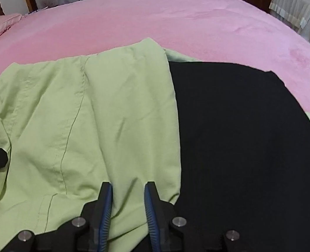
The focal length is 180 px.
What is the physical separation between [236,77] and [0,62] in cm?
55.3

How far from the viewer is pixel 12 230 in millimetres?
80

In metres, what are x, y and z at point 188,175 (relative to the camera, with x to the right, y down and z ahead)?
(0.023, 0.033, 0.118)

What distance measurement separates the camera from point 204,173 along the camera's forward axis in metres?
0.12

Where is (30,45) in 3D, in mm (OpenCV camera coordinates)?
(-347, -247, 391)

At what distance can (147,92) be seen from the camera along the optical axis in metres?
0.15

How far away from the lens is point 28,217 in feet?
0.30

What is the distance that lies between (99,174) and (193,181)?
6.4cm

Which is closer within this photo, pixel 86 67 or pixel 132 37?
pixel 86 67

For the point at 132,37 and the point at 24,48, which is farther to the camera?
the point at 24,48

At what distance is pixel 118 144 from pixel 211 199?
75 mm

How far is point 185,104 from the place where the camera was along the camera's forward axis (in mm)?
158

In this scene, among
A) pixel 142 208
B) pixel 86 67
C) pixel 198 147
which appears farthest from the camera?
pixel 86 67

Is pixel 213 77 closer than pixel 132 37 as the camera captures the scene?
Yes

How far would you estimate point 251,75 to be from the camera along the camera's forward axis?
18.4 centimetres

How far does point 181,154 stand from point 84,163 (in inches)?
2.76

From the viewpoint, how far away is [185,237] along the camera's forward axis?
65 millimetres

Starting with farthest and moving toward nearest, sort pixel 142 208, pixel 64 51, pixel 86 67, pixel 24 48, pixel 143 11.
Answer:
pixel 143 11, pixel 24 48, pixel 64 51, pixel 86 67, pixel 142 208

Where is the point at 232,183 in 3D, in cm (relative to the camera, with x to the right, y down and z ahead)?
(5.5, 3.8, 11.1)

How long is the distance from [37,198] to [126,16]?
0.52 metres

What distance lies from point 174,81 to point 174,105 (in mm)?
40

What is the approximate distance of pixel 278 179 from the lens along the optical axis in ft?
0.36

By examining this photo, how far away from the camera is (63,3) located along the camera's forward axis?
1.53 meters
